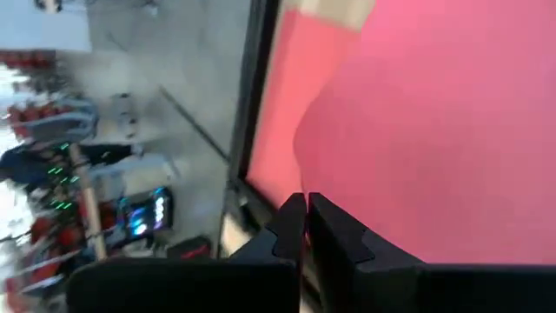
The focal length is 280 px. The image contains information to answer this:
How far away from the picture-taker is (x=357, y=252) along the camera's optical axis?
0.063 metres

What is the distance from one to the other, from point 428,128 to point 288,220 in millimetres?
173

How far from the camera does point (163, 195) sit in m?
3.142

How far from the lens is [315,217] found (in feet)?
0.290

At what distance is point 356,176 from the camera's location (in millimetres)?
269

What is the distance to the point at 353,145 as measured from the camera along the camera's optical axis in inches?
10.45

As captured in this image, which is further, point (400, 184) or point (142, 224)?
point (142, 224)

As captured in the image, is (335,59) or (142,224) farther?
(142,224)

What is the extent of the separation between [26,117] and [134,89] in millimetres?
1233

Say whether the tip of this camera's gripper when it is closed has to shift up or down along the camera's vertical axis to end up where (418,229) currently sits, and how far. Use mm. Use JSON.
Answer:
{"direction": "down", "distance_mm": 38}

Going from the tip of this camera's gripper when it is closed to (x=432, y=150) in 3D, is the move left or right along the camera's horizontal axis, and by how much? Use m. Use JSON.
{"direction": "right", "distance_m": 0.104}

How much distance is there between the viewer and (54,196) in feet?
8.823

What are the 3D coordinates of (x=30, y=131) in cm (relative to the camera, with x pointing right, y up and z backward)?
(-293.4, 33.2, -327.1)

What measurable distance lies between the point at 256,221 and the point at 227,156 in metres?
1.673

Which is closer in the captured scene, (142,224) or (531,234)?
(531,234)

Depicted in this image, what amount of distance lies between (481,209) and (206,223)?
260.4 centimetres

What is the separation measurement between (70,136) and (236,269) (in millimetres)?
4426

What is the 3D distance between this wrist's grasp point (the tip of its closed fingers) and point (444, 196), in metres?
0.152

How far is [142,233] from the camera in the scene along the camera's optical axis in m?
3.191

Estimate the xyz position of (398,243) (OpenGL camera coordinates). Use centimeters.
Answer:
(10.5, -7.4, -24.9)

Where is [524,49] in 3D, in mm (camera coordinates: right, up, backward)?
(140, 64, -160)

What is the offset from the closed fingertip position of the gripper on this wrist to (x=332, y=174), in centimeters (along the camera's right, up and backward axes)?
(4.4, 0.4, -18.3)

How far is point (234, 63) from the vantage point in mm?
1734

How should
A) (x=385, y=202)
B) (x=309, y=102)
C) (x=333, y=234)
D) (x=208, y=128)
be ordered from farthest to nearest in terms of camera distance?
(x=208, y=128) → (x=309, y=102) → (x=385, y=202) → (x=333, y=234)

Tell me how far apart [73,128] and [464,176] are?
4.374 metres

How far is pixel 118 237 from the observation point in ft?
10.070

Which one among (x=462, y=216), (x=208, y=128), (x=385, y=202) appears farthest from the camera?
(x=208, y=128)
